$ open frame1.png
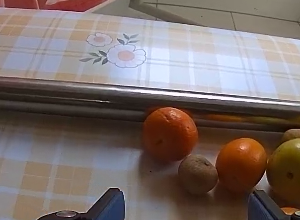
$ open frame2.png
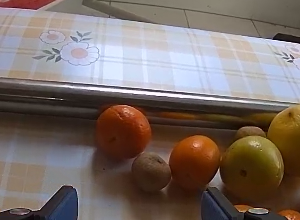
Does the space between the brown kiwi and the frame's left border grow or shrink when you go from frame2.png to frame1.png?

Grow.

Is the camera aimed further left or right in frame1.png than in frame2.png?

Left.

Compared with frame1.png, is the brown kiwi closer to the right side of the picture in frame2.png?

No.

